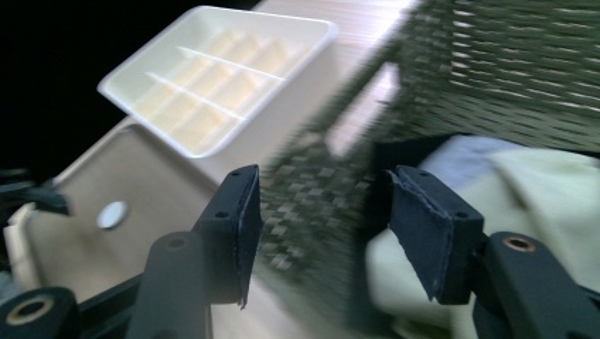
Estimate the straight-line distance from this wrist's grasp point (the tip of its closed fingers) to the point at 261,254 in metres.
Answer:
0.097

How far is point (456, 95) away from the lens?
0.962 ft

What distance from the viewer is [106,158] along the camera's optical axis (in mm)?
451

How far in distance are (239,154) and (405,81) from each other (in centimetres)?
15.0

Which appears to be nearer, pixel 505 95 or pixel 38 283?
pixel 505 95

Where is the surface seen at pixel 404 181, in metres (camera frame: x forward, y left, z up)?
(0.093, -0.032, -0.004)

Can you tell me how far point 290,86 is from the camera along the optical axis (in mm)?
287

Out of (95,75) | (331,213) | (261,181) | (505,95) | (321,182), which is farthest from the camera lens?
(95,75)

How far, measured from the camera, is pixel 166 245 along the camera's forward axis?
67 millimetres

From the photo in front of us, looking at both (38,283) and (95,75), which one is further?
(95,75)

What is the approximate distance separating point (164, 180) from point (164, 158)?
0.037 meters

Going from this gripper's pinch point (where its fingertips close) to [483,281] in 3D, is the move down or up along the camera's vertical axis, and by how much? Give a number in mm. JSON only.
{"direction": "down", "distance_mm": 19}

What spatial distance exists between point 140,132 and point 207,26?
0.632 ft

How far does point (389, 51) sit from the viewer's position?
20.3 cm

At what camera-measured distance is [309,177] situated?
19.4 cm

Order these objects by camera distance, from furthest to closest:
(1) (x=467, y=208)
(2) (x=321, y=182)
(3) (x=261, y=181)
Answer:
(2) (x=321, y=182)
(3) (x=261, y=181)
(1) (x=467, y=208)

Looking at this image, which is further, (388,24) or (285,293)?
(388,24)

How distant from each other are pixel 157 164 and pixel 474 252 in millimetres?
397

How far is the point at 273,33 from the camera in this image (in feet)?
1.272

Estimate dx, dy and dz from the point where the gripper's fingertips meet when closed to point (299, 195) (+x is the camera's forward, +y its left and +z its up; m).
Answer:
(0.081, 0.009, -0.011)

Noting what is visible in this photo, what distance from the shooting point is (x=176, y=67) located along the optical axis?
1.536 feet

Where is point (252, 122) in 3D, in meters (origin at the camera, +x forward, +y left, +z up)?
(0.270, 0.041, 0.041)

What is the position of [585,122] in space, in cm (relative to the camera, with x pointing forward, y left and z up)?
(23.6, -22.1, 3.6)

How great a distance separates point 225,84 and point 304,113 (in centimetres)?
11.6

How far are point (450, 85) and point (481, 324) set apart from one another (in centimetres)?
28.3

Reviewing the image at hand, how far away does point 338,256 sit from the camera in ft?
0.782

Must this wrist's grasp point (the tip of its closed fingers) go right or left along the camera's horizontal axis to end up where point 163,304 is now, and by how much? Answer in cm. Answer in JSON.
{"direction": "left", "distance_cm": 3.2}
